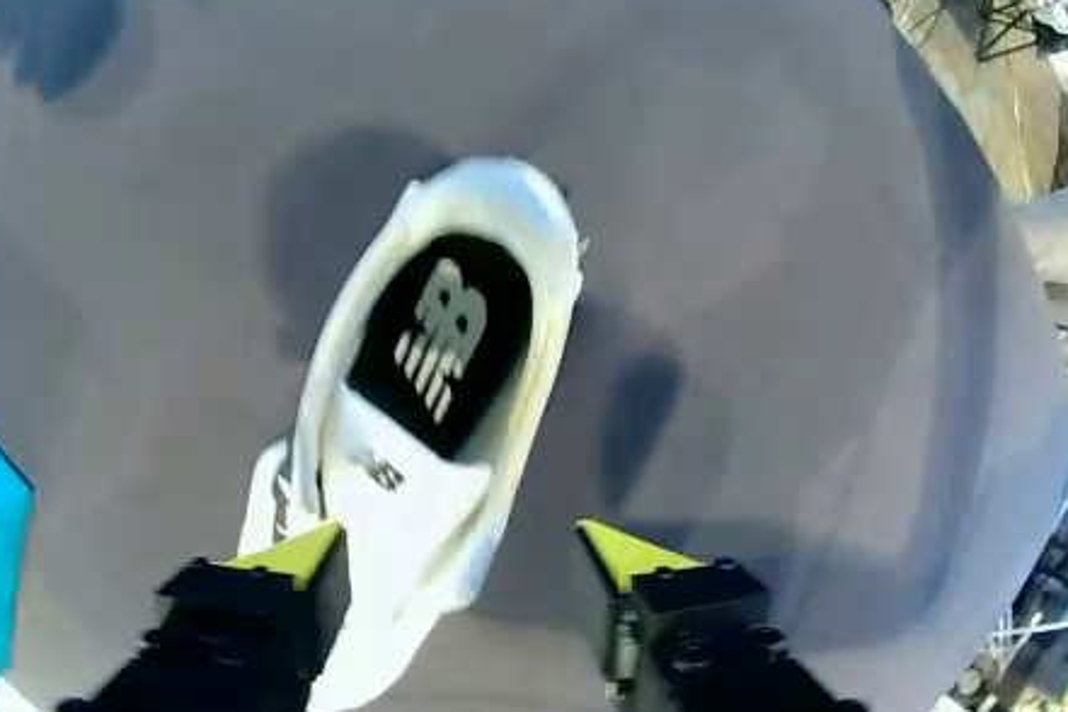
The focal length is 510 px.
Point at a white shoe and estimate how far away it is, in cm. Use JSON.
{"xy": [434, 362], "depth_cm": 20.8}
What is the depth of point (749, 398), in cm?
25.4
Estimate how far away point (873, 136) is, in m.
0.236
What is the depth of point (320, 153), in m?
0.235
